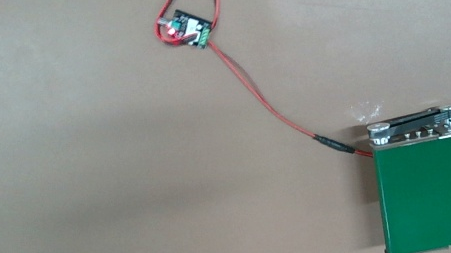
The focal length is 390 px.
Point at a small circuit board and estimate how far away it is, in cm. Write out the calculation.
Position in the image: (185, 24)
Endpoints: (169, 22), (208, 36)
Apparent size = sqrt((208 - 169)^2 + (36 - 22)^2) = 41 px
Physical size ≈ 5.2 cm
Distance from the camera = focal length * physical size / apparent size = 390 * 5.2 / 41 = 49.5 cm
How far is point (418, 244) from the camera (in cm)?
50.3
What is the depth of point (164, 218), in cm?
56.2
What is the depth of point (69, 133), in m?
0.528
